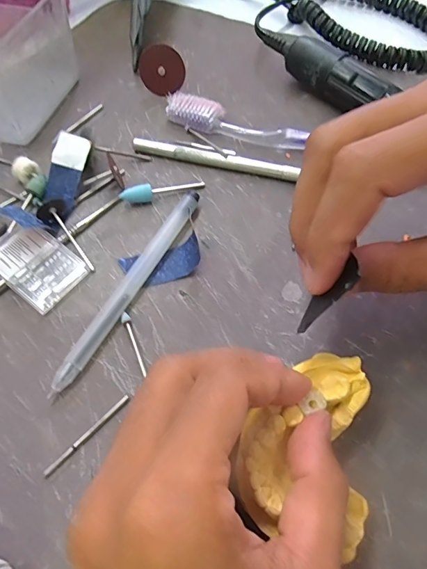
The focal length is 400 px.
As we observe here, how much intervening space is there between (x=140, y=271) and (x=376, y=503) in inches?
5.78

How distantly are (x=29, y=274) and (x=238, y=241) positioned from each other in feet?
0.361

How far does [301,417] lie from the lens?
150 millimetres

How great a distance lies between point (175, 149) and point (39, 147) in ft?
0.300

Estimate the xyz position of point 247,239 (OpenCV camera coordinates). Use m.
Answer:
(0.019, -0.025, 0.223)

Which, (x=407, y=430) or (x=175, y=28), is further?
(x=175, y=28)

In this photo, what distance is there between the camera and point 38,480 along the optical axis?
0.163 m

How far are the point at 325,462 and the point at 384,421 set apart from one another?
2.14 inches

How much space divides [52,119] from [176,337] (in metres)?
0.185

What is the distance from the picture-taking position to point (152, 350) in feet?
0.625

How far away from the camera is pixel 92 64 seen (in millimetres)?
313

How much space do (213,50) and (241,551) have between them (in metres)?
0.332

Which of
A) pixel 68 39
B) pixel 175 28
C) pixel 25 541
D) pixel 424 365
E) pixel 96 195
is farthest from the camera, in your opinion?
pixel 175 28

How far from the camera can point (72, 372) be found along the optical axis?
18.1 centimetres

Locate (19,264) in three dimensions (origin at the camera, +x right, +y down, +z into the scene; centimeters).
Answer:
(-9.9, -1.0, 20.5)

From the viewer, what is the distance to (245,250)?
0.220m

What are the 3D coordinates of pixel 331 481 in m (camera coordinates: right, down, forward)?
(0.038, 0.063, 0.129)

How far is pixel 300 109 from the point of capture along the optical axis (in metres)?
0.276

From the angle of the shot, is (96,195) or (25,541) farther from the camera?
(96,195)

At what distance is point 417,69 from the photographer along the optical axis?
0.964 feet

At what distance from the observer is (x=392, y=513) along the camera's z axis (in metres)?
0.156

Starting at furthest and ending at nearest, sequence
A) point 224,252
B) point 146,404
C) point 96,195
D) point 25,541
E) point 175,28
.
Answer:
point 175,28 > point 96,195 > point 224,252 > point 25,541 > point 146,404

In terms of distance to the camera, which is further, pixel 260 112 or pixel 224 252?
pixel 260 112
